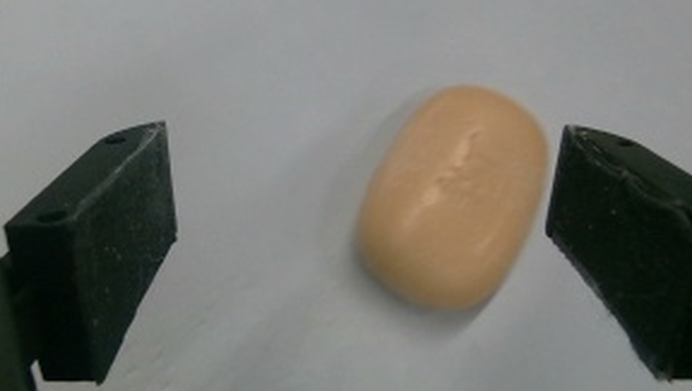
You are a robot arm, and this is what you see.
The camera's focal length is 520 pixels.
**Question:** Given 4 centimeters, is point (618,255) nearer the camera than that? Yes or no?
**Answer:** no

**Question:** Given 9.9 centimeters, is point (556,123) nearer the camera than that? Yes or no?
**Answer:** no

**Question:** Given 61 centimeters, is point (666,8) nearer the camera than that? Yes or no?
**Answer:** yes

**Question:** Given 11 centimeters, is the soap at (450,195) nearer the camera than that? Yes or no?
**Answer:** no

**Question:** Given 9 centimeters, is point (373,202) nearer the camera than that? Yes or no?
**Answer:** no

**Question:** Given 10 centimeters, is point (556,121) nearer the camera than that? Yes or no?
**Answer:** no

